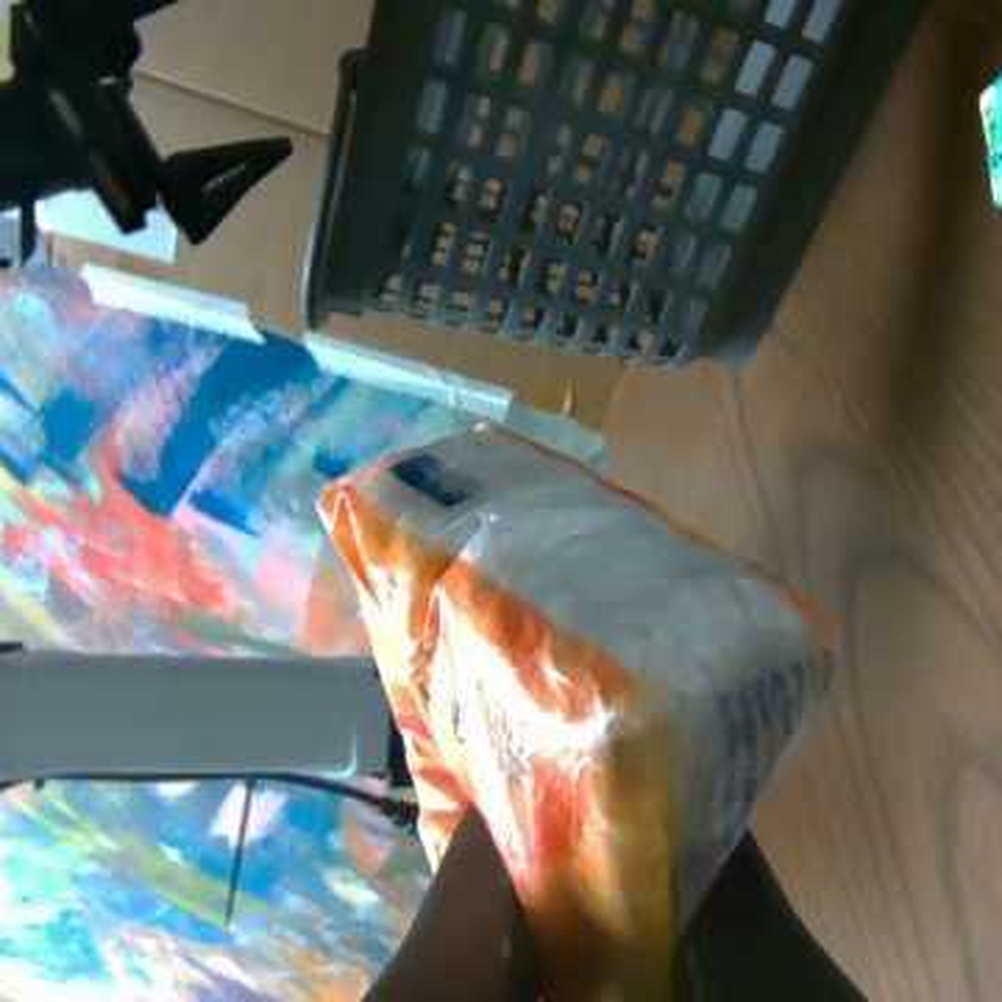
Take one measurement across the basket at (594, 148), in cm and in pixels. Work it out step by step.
Real size ~ 28.9 cm
Opposite edges: (327, 182), (836, 182)
Apparent size = 836 - 327 = 509 px
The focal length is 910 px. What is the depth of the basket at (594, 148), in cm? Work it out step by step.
Distance = focal length * real size / apparent size = 910 * 28.9 / 509 = 51.7 cm
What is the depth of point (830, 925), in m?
0.334
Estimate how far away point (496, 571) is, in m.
0.080
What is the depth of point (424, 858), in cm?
145.3
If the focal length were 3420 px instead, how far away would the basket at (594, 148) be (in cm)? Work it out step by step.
Distance = focal length * real size / apparent size = 3420 * 28.9 / 509 = 194.2 cm
